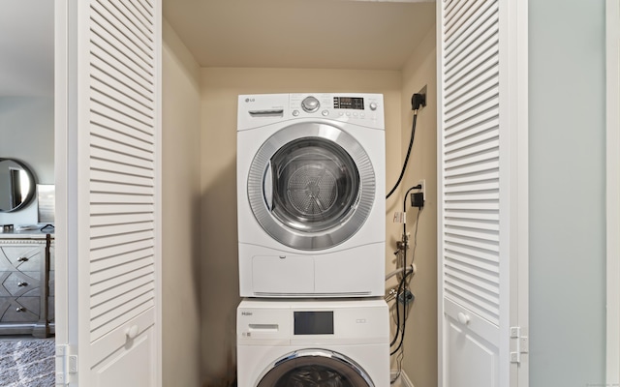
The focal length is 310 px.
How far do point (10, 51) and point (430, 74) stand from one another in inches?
122

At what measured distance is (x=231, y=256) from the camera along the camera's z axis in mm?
2256

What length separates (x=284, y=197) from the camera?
1.52 m

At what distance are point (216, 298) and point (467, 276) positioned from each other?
172 cm

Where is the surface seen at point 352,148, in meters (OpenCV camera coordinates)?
(0.20, -0.21, 1.47)

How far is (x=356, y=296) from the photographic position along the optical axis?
4.89 feet

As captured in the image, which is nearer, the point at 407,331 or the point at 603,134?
the point at 603,134

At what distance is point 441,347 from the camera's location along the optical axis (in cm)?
138

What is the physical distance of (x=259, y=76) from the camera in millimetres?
2285

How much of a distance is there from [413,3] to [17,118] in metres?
4.26

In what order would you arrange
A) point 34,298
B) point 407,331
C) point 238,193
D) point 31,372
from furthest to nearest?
1. point 34,298
2. point 31,372
3. point 407,331
4. point 238,193

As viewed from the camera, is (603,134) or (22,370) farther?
(22,370)

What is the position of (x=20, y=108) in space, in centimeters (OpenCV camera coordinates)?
(-323, -95, 350)

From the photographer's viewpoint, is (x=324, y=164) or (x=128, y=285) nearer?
(x=128, y=285)

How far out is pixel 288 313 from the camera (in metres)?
1.42

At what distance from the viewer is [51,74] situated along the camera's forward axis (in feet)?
9.32

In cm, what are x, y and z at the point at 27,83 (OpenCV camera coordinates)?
(-280, -109, 311)

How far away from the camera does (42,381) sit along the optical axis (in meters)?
2.44

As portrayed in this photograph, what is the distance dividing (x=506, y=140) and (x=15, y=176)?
4.64m

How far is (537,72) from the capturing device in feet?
3.20

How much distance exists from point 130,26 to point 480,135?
1.31 metres

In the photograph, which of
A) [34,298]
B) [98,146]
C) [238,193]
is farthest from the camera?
[34,298]

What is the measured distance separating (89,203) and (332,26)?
1502 millimetres
